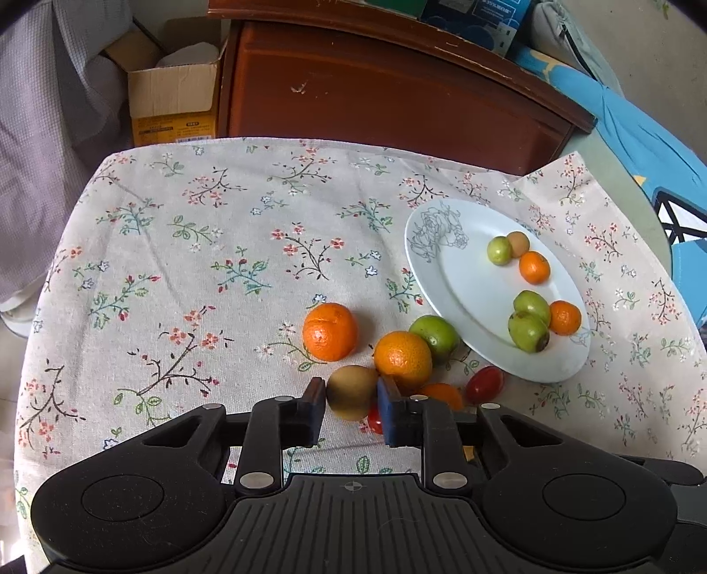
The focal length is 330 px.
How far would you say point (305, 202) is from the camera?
0.272 metres

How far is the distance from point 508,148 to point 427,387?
36.3 centimetres

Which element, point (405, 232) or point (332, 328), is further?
point (405, 232)

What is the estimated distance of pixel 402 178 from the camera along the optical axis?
1.066ft

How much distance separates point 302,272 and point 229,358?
0.082 metres

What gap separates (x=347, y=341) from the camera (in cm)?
18.2

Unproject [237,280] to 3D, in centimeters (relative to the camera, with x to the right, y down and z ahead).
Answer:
(-7.8, -1.7, 20.9)

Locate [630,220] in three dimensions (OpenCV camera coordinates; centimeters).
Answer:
(35.8, -11.1, 30.7)

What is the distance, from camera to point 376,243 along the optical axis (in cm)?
26.3

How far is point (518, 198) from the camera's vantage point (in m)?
0.388

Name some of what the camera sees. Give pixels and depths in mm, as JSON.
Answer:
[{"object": "open cardboard box", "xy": [176, 102], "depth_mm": 328}, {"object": "brown wooden cabinet", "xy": [398, 97], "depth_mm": 295}, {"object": "red tomato", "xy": [484, 384], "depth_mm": 195}, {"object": "brown kiwi", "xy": [351, 392], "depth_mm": 151}, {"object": "green fruit", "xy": [435, 338], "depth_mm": 195}]

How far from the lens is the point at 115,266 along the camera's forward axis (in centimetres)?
18.5

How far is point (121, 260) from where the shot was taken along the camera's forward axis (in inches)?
7.45

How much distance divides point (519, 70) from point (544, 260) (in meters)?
0.214

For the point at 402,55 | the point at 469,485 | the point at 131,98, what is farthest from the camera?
the point at 131,98

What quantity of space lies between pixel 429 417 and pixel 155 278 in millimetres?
190

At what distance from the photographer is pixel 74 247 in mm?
179

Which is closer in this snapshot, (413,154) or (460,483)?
(460,483)
